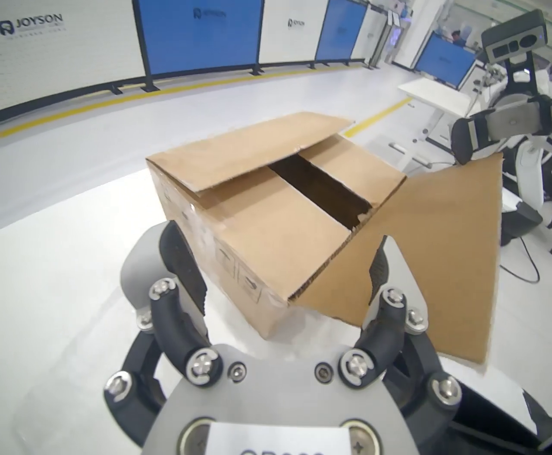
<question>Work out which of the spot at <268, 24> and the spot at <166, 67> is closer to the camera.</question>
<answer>spot at <166, 67></answer>
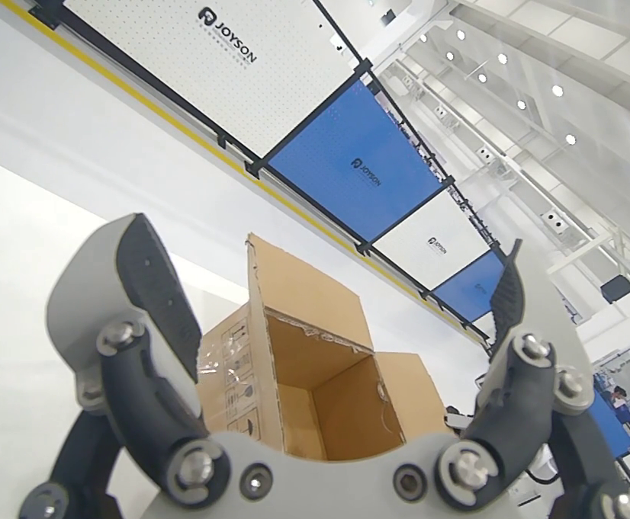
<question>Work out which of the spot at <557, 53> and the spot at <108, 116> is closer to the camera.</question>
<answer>spot at <108, 116></answer>
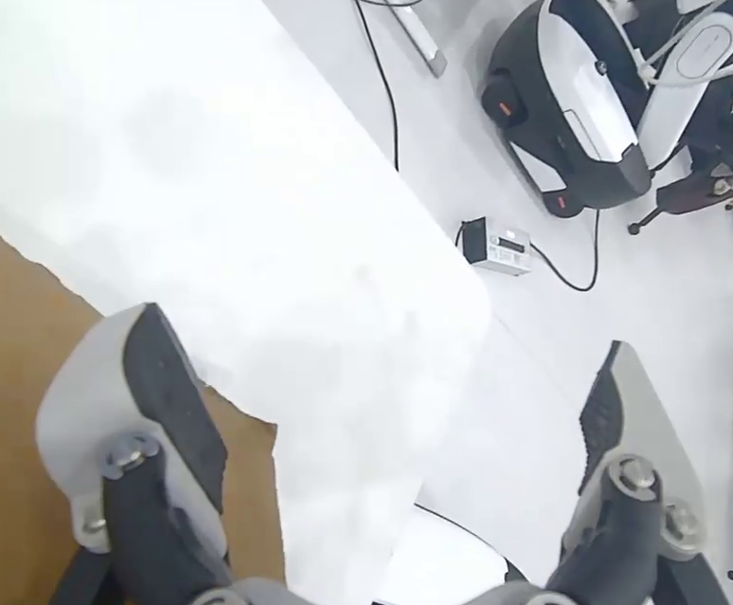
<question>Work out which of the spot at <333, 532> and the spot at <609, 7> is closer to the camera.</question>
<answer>spot at <333, 532></answer>
